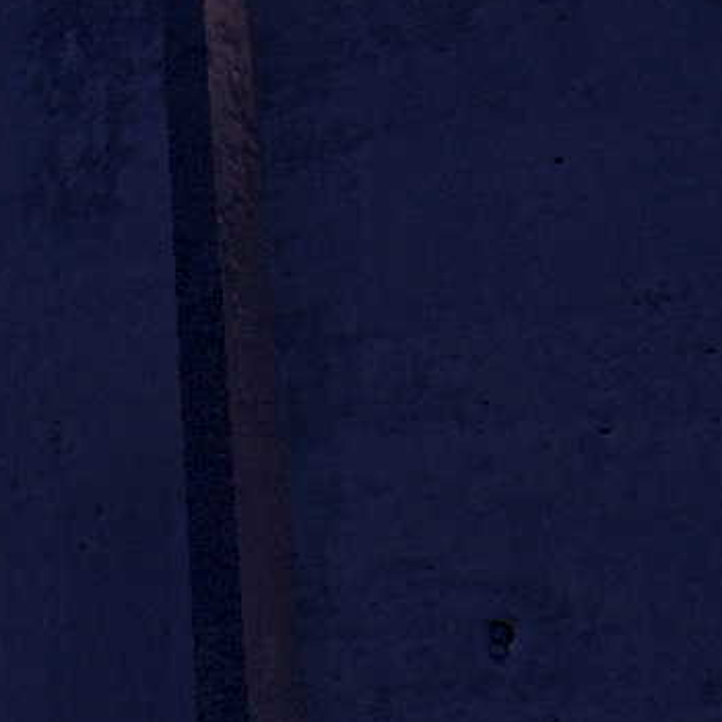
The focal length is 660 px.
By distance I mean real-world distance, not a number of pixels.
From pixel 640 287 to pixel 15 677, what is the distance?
1.13 m

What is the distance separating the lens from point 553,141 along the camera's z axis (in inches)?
41.7

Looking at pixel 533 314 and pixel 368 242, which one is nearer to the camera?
pixel 533 314

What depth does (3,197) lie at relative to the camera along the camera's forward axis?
1.18 meters

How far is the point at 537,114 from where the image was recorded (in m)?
1.07

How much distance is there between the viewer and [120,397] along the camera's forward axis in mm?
1070

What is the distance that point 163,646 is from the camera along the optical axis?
102cm

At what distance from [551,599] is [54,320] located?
91 cm

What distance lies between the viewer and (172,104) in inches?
42.4

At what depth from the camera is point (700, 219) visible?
0.98 meters

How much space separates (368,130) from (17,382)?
735 mm

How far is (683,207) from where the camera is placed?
0.99 m

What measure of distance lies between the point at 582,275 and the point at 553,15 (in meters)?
0.46

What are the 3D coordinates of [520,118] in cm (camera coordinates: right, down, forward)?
(28, -42, 108)

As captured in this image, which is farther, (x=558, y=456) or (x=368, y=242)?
(x=368, y=242)

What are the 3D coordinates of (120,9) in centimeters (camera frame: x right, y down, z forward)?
(-42, -62, 112)

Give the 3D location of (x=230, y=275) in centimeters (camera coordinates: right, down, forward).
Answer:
(-21, -15, 111)

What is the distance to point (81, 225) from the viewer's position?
112 centimetres

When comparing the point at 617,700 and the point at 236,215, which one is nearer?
the point at 617,700

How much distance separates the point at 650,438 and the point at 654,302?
0.21m

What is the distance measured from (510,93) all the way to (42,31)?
0.85m
